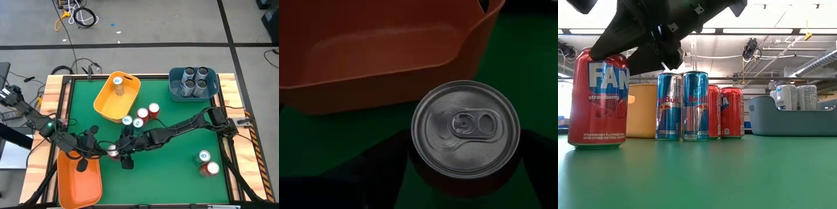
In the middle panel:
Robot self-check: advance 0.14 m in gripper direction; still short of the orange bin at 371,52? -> yes
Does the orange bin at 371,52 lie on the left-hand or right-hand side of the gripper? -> To reach the orange bin at 371,52, the hand has to go left.
